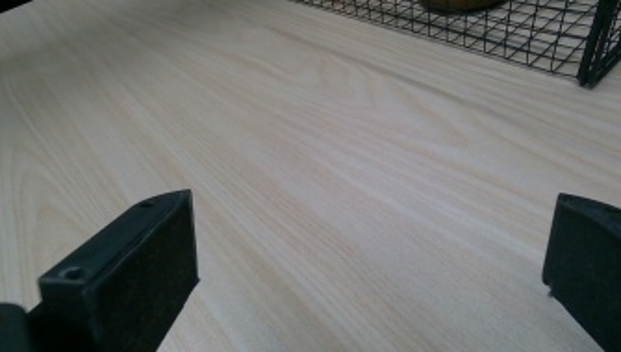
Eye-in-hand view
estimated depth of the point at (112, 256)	0.07m.
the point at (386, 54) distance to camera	0.26m.
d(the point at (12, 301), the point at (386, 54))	0.24m.
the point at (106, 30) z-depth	0.40m.
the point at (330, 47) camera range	0.28m.
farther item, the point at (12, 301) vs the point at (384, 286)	The point at (12, 301).
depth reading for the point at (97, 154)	0.25m.
